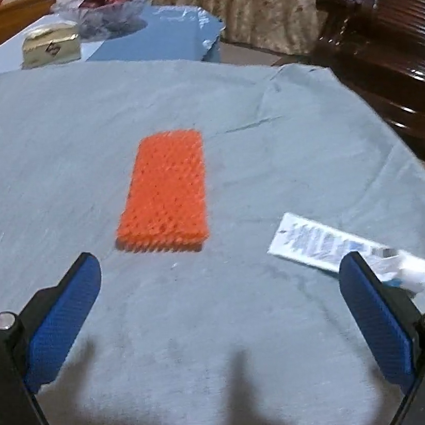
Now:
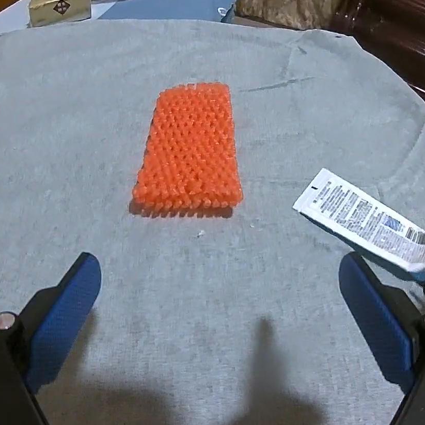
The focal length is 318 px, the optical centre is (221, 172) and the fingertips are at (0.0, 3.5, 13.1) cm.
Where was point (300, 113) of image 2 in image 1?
[270, 152]
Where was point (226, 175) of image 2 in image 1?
[196, 216]
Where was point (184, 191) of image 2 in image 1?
[159, 230]
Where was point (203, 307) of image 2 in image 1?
[176, 326]
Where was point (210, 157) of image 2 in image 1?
[183, 199]
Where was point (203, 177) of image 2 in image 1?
[176, 218]
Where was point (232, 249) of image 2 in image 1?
[201, 278]
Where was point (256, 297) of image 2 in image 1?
[222, 319]
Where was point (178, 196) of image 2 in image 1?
[154, 235]
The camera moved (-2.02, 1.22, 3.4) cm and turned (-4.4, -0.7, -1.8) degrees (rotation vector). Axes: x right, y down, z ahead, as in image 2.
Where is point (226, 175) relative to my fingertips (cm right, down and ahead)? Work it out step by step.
In image 1: (196, 216)
Lens distortion: small
Without the rotation = (196, 216) rotated by (4.4, 0.7, 1.8) degrees = (199, 191)
Disparity in x = 199 - 226 = -27 px
Pixels from centre = 199 - 221 = -22 px
Depth = (focal length · move right - pixels from centre · move ahead) / disparity = (318 · (-2.02) - (-22) · 3.4) / (-27) = (-642.36 - (-74.8)) / (-27) = -567.56 / (-27) = 21.0 cm
Right of the camera = (x - centre x) · depth / focal length = (226 - 221) · 21.0 / 318 = 0.3 cm
Down from the camera = (y - centre y) · depth / focal length = (175 - 172) · 21.0 / 318 = 0.2 cm
Offset = (right, down, depth) - fingertips = (0.3, 0.2, 21.0) - (0.0, 3.5, 13.1) = (0.3, -3.3, 7.9) cm
Between the fingers? no
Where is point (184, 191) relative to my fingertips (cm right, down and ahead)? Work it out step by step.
In image 1: (159, 230)
Lens distortion: small
Without the rotation = (159, 230) rotated by (4.4, 0.7, 1.8) degrees = (162, 203)
Disparity in x = 162 - 184 = -22 px
Pixels from centre = 162 - 221 = -59 px
Depth = (focal length · move right - pixels from centre · move ahead) / disparity = (318 · (-2.02) - (-59) · 3.4) / (-22) = (-642.36 - (-200.6)) / (-22) = -441.76 / (-22) = 20.1 cm
Right of the camera = (x - centre x) · depth / focal length = (184 - 221) · 20.1 / 318 = -2.3 cm
Down from the camera = (y - centre y) · depth / focal length = (191 - 172) · 20.1 / 318 = 1.2 cm
Offset = (right, down, depth) - fingertips = (-2.3, 1.2, 20.1) - (0.0, 3.5, 13.1) = (-2.3, -2.3, 7.0) cm
Between the fingers? no
